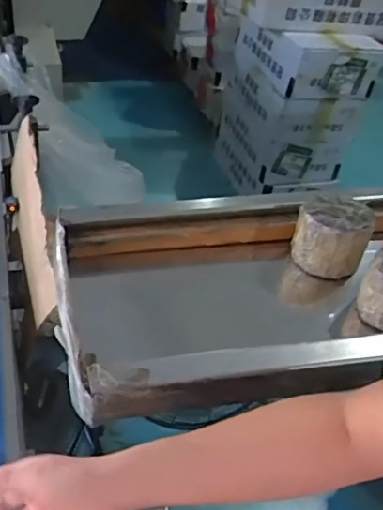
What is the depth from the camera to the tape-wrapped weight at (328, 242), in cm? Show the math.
Opposite edges: (291, 239), (370, 238)
Actual span parallel to the image plane ~ 10.3 cm
Apparent span = sqrt((370 - 291)**2 + (239 - 238)**2) = 79 px
Focal length ~ 550 px
Distance from the camera = focal length * actual span / apparent span = 550 * 10.3 / 79 = 71.7 cm
